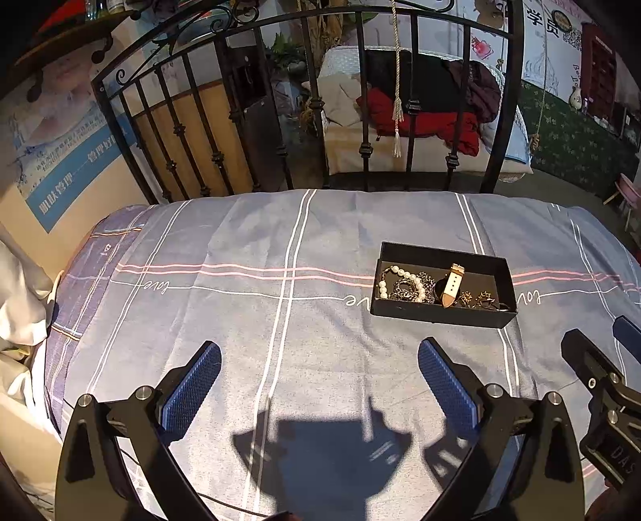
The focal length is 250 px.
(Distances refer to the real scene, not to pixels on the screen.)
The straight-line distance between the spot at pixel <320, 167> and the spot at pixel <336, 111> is 16.9 inches.
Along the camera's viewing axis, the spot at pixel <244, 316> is 12.6 inches out.
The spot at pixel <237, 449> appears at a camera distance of 8.1 inches.
